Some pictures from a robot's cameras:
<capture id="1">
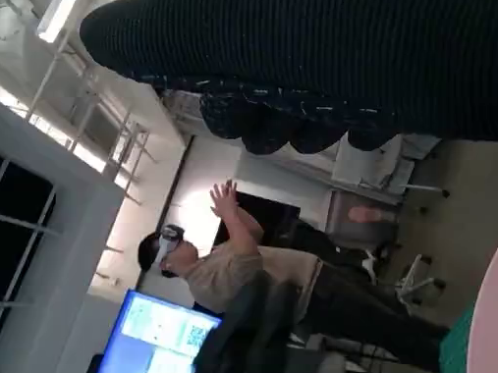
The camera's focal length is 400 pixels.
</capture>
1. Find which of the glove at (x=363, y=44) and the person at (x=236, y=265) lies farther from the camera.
person
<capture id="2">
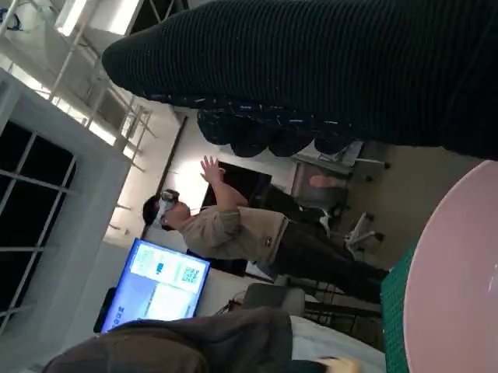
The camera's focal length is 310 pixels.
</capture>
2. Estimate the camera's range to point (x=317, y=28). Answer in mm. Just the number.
67
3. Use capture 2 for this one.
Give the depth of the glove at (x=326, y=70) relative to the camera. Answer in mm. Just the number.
68
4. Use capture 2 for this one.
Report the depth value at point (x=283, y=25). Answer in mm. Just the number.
70
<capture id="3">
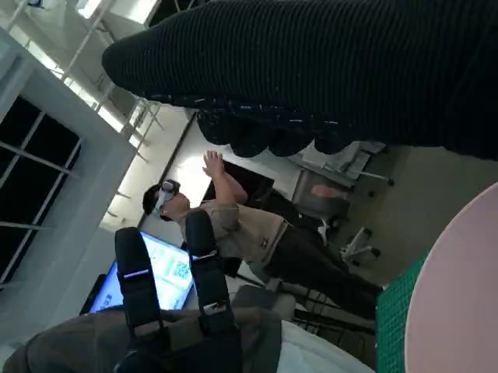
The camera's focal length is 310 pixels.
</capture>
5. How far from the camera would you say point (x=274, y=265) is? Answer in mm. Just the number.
1269
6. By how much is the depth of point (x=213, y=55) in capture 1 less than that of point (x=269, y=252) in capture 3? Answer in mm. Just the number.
1159
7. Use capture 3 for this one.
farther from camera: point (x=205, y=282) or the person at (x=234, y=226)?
person at (x=234, y=226)
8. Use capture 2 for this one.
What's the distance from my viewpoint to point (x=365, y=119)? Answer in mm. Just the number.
68
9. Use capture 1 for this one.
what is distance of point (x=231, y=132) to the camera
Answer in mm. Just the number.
113
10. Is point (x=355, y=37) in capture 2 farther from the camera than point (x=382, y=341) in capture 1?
No
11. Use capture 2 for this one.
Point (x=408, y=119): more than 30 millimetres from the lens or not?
Yes
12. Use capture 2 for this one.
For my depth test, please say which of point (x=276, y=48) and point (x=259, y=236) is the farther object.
point (x=259, y=236)
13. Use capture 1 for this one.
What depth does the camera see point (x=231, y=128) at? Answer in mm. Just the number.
111
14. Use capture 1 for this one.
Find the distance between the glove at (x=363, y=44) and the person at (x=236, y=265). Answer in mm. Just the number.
1333
